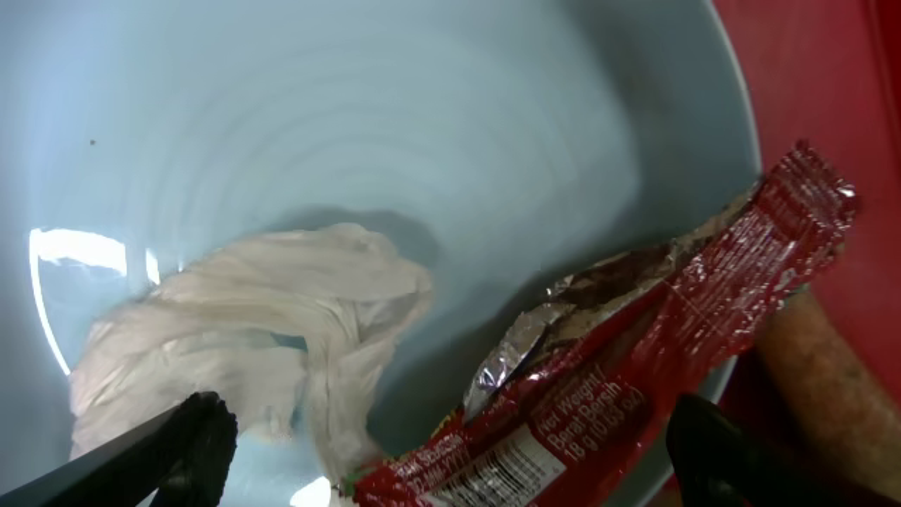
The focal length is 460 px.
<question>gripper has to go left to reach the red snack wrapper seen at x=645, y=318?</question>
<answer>nope</answer>
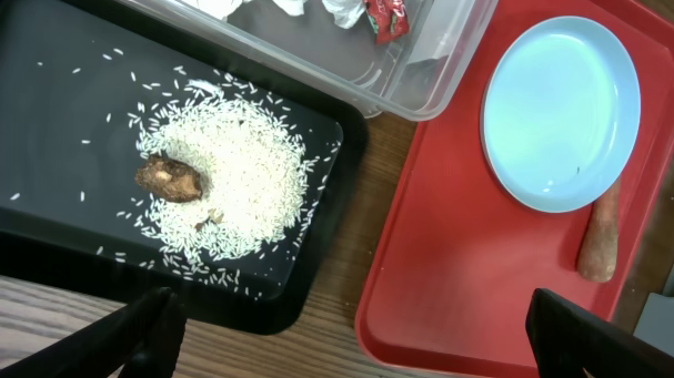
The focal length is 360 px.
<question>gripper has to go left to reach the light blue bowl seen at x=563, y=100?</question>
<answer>nope</answer>
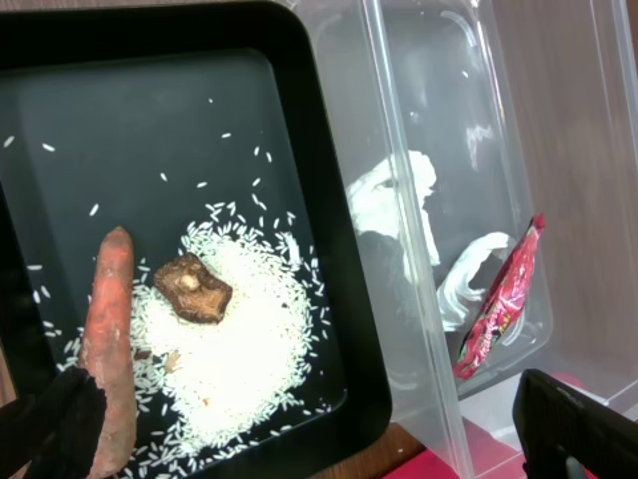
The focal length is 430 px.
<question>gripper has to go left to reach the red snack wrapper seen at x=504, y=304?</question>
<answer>nope</answer>
